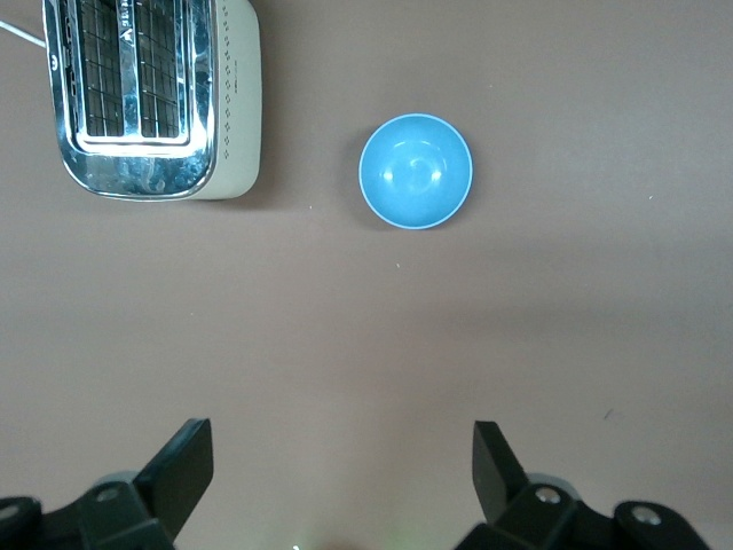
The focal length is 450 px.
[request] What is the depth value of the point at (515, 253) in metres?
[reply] 0.596
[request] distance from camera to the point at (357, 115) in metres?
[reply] 0.569
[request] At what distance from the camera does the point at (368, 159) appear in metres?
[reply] 0.551
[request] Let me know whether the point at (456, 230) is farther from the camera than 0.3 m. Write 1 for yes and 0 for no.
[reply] 1
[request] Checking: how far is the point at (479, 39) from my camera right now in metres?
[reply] 0.546
